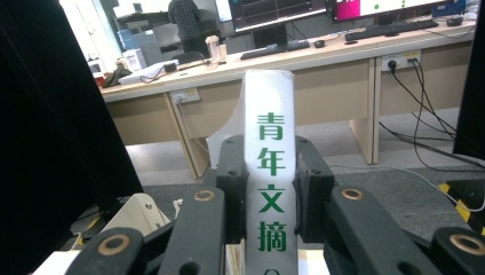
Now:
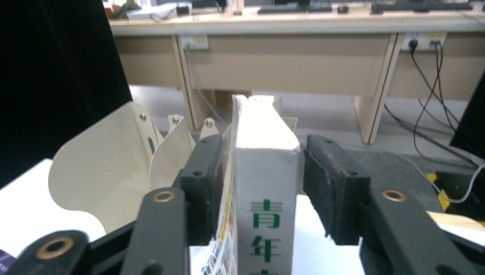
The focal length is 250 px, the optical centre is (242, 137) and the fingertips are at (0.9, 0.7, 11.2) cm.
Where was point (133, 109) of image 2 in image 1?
[138, 200]
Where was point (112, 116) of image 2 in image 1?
[121, 210]
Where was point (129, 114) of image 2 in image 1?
[135, 205]
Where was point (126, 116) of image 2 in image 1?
[132, 207]
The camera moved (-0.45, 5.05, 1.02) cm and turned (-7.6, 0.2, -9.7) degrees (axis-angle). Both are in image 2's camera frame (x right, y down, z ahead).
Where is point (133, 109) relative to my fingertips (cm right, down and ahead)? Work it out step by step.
In image 1: (138, 200)
Lens distortion: small
Corrected for the turn = (138, 200) rotated by (7.6, -0.2, 9.7) degrees = (133, 148)
Parallax in y = 148 - 109 = 39 px
Pixels from centre = 148 - 137 = 11 px
Depth = (focal length * move down - pixels from centre * move ahead) / parallax = (250 * 5.05 - 11 * 1.02) / 39 = (1262.5 - 11.22) / 39 = 1251.28 / 39 = 32.1 cm
Right of the camera = (x - centre x) * depth / focal length = (133 - 242) * 32.1 / 250 = -14.0 cm
Down from the camera = (y - centre y) * depth / focal length = (109 - 137) * 32.1 / 250 = -3.6 cm
From the fingertips = (right, down, depth) - fingertips = (-14.0, -3.6, 32.1) - (0.9, 0.7, 11.2) = (-14.9, -4.3, 20.9) cm
Would closing now pinch that exact spot? no
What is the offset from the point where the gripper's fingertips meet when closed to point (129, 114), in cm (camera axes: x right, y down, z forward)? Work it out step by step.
In image 1: (135, 205)
Lens distortion: small
Corrected for the turn = (135, 205) rotated by (7.6, -0.2, 9.7) degrees = (129, 152)
Parallax in y = 152 - 114 = 38 px
Pixels from centre = 152 - 137 = 15 px
Depth = (focal length * move down - pixels from centre * move ahead) / parallax = (250 * 5.05 - 15 * 1.02) / 38 = (1262.5 - 15.3) / 38 = 1247.2 / 38 = 32.8 cm
Right of the camera = (x - centre x) * depth / focal length = (129 - 242) * 32.8 / 250 = -14.8 cm
Down from the camera = (y - centre y) * depth / focal length = (114 - 137) * 32.8 / 250 = -3.0 cm
From the fingertips = (right, down, depth) - fingertips = (-14.8, -3.0, 32.8) - (0.9, 0.7, 11.2) = (-15.7, -3.7, 21.6) cm
Would closing now pinch that exact spot? no
